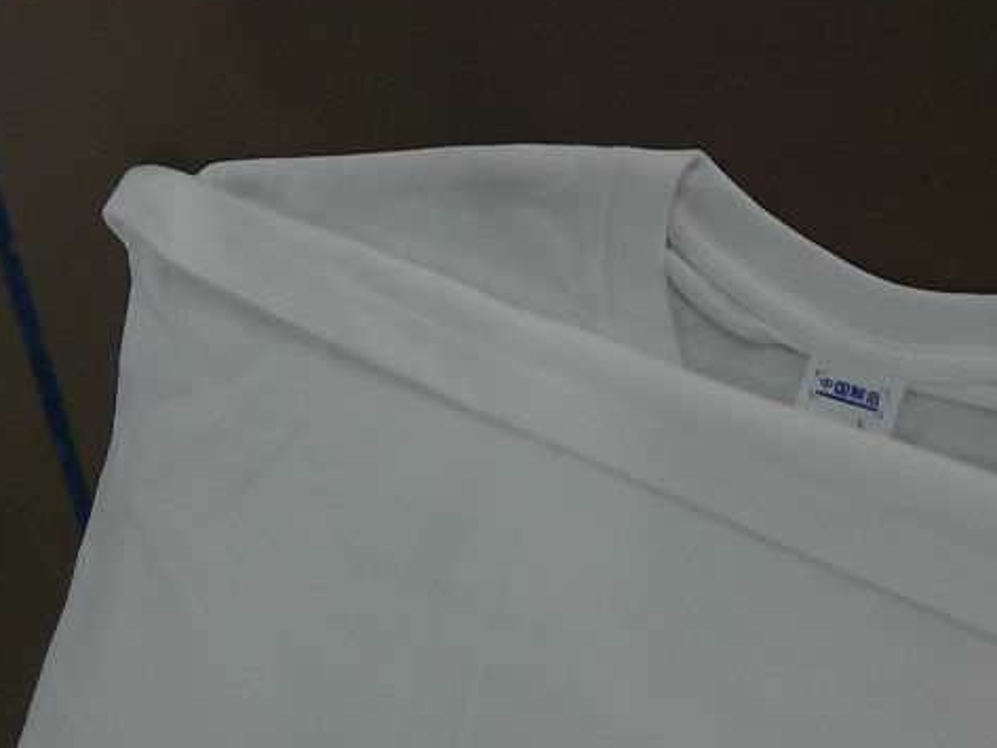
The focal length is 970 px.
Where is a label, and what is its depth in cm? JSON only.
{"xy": [846, 392], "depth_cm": 30.7}
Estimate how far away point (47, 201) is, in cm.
37.9
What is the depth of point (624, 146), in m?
0.322
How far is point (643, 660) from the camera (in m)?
0.327
